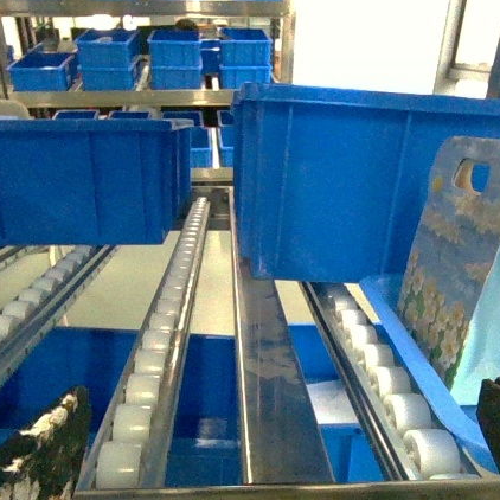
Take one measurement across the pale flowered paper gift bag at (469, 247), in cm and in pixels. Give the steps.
True size ≈ 16.8 cm
Edges: (469, 138), (469, 404)
Apparent size = 404 - 138 = 266 px
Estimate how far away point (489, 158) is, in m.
0.277
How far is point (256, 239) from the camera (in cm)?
44.4
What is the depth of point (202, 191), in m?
1.062
